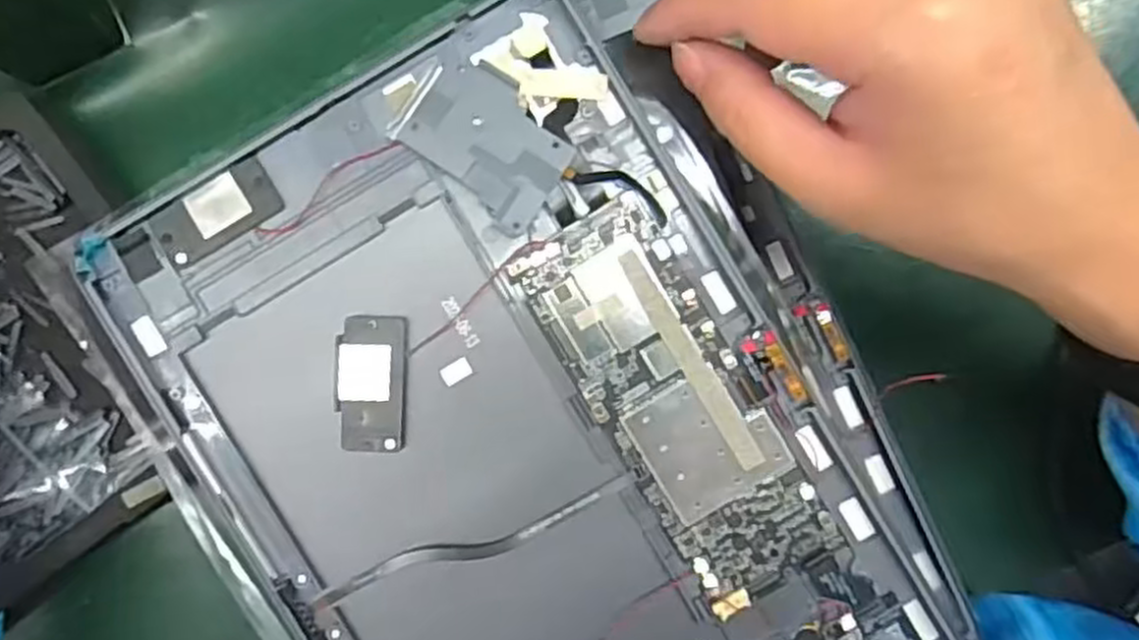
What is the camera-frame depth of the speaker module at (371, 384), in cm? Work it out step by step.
Edge pixels: (371, 316), (371, 453)
True size parallel to the image plane ≈ 4.1 cm
Size in the image = 453 - 316 = 137 px
Focal length ≈ 790 px
Distance from the camera = focal length × true size / size in the image = 790 × 4.1 / 137 = 23.6 cm
